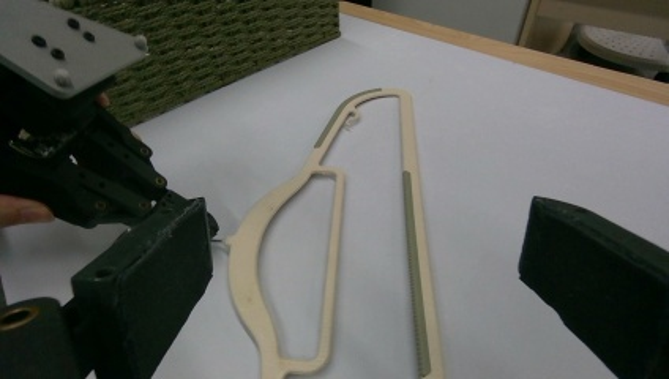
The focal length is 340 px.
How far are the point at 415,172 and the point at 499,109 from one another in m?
0.128

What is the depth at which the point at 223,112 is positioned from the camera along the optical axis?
0.357 m

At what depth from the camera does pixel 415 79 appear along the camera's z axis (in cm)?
38.0

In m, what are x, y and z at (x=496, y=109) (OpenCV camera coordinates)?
(0.156, -0.076, 0.328)

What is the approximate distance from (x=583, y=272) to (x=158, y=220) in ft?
0.312

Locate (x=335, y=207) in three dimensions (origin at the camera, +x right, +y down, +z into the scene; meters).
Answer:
(0.001, 0.013, 0.250)

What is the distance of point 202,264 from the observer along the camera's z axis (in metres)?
0.085

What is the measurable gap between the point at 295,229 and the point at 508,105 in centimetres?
24.4

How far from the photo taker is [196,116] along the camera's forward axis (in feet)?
1.171

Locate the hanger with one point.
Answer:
(332,206)

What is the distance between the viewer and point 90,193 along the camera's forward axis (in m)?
0.185

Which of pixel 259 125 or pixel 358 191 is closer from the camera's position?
pixel 358 191

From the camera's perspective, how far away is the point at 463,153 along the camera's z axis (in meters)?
0.286

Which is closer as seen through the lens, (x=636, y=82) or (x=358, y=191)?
(x=358, y=191)

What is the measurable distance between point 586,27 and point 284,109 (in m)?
1.861

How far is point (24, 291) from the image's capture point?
21.9cm

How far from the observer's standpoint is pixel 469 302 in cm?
19.5

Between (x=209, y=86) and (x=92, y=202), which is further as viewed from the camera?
(x=209, y=86)
